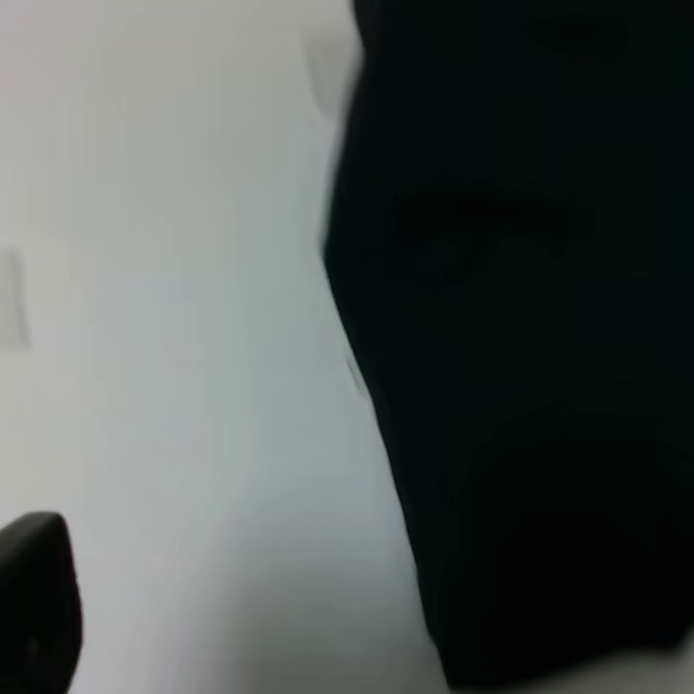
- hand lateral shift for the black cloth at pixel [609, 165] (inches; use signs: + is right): 3.0
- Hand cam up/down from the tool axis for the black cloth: up
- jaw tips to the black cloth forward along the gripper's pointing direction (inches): 8.4
